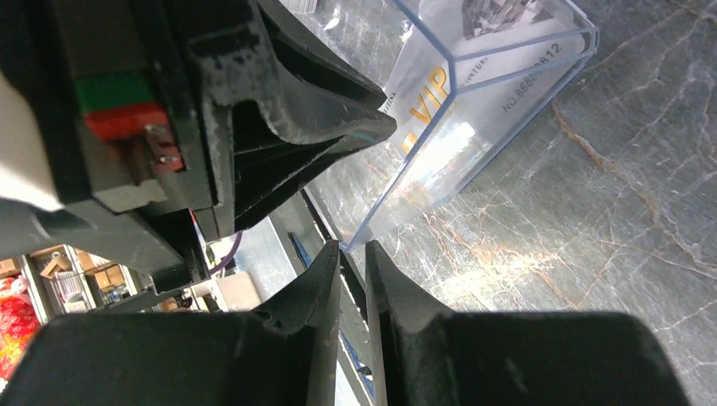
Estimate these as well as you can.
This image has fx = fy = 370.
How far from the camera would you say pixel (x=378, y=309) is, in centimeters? 7.7 centimetres
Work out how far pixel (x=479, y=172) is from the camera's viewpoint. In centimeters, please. 15.5 centimetres
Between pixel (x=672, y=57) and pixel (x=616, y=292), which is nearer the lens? Pixel (x=672, y=57)
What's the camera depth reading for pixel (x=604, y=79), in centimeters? 10.6 centimetres
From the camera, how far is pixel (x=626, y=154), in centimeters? 10.7 centimetres
